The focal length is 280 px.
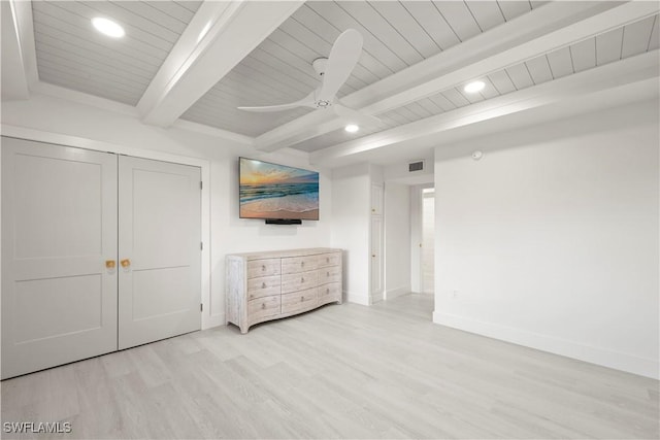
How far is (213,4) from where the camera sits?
165 cm

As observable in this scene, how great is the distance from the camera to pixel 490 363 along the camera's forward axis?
2.69 metres

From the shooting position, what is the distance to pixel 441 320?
374 centimetres

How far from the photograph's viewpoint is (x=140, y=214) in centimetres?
309

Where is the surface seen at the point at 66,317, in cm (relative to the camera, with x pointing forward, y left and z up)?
(267, 247, -92)

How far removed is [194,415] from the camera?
194 cm

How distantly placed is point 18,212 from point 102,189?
2.04 feet

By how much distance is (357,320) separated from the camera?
3885 mm

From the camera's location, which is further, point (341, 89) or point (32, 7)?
point (341, 89)

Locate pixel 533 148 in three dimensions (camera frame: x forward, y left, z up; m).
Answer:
(3.07, -2.20, 0.77)

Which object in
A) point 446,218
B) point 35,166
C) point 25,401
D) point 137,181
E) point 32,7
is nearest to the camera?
point 32,7

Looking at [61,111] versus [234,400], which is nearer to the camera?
[234,400]

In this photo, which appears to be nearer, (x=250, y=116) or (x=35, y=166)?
(x=35, y=166)

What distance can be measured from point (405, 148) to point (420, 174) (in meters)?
0.74

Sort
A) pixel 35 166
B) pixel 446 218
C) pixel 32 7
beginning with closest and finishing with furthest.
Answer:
1. pixel 32 7
2. pixel 35 166
3. pixel 446 218

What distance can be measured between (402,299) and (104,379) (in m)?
4.15

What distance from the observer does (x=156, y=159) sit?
10.5 feet

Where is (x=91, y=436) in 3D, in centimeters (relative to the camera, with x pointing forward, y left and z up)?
(176, 148, -134)

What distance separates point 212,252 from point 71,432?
2099mm

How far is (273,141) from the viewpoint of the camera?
150 inches

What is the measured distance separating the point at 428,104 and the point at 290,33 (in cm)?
164

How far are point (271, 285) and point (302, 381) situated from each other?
1530 mm

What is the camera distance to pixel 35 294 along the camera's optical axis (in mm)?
2529
